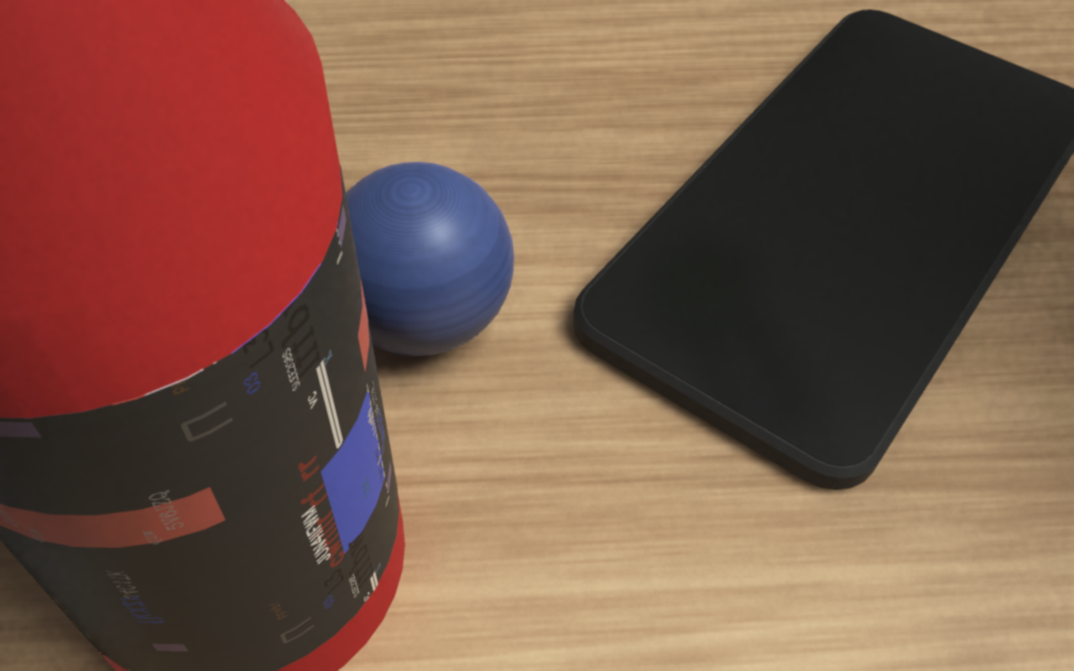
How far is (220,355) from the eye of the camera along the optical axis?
11.2 cm

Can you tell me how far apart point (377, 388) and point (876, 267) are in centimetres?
13.7

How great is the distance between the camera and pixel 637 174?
0.901ft

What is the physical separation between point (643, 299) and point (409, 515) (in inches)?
2.90

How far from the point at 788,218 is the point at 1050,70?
118 millimetres

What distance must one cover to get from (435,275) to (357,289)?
0.065m

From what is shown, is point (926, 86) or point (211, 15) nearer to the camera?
point (211, 15)

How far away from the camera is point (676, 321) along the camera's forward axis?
0.233 meters

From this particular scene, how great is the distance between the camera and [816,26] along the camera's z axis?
0.318m

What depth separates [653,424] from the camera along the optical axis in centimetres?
22.6

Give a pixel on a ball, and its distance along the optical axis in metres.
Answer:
(429, 257), 0.205 metres

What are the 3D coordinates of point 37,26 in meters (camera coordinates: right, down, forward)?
(-0.043, -0.027, 0.088)

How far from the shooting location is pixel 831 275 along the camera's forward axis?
0.243 m

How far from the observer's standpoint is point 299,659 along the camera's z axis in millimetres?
177

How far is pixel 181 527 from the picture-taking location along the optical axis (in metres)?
0.131

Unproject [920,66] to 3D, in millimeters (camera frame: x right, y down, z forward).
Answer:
(111, -78, 293)

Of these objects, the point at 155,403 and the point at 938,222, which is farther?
the point at 938,222

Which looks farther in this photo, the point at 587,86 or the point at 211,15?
the point at 587,86
